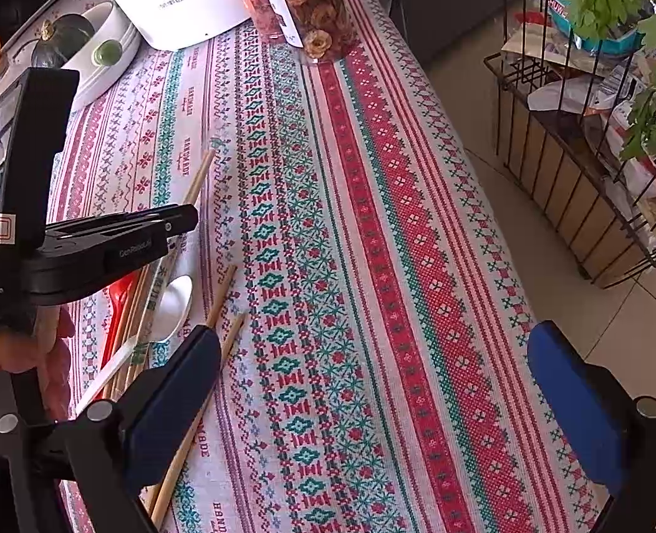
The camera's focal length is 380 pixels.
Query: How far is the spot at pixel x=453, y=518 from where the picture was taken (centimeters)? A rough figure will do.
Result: 16 centimeters
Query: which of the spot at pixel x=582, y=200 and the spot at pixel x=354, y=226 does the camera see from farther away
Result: the spot at pixel x=582, y=200
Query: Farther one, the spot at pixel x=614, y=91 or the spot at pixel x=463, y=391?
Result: the spot at pixel x=614, y=91
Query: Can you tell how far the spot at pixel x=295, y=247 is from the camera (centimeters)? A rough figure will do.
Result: 24 centimeters
